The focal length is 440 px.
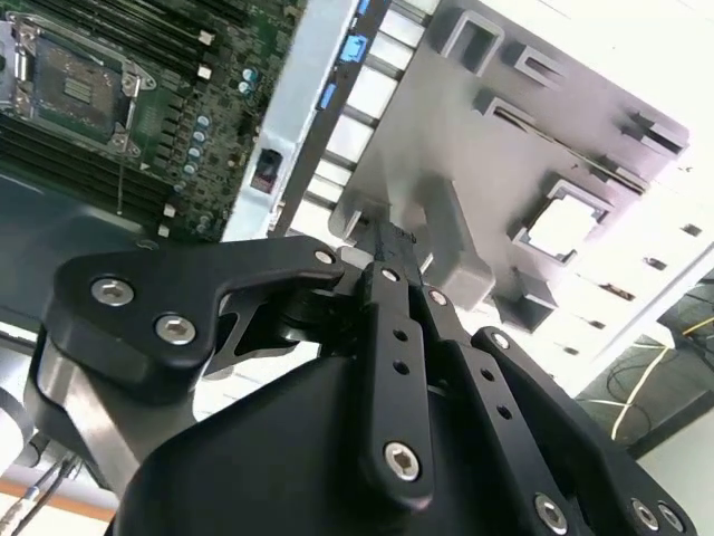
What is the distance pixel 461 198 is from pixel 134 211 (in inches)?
10.86

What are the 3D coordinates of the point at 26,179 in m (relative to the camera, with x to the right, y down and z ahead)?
(-0.271, -0.070, 0.360)

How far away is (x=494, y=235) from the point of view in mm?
384

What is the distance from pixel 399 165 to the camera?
13.99 inches

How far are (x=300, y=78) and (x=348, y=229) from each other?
181mm

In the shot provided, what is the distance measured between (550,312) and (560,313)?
2.55 inches

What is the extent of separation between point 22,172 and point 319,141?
24.6 cm

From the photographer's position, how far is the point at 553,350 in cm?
45.9

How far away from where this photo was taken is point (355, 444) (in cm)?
6.8

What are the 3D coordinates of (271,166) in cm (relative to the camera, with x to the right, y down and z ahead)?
(-3.6, -4.2, 19.1)

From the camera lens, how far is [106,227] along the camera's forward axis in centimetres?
36.5

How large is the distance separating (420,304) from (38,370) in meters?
0.090

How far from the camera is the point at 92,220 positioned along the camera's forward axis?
0.362 meters

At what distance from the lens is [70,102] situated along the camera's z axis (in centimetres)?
32.5

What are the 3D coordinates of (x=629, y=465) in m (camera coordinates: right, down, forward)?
(0.058, 0.042, 0.092)

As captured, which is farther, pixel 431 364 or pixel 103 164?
pixel 103 164

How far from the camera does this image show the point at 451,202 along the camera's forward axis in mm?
319

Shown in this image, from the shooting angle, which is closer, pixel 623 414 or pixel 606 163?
pixel 606 163

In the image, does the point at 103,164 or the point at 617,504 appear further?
the point at 103,164

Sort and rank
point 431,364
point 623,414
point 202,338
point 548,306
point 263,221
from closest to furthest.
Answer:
point 202,338 < point 431,364 < point 263,221 < point 548,306 < point 623,414

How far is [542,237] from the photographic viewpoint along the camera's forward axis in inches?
14.45

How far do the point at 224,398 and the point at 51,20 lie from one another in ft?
1.245

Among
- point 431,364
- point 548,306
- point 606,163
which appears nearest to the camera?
point 431,364
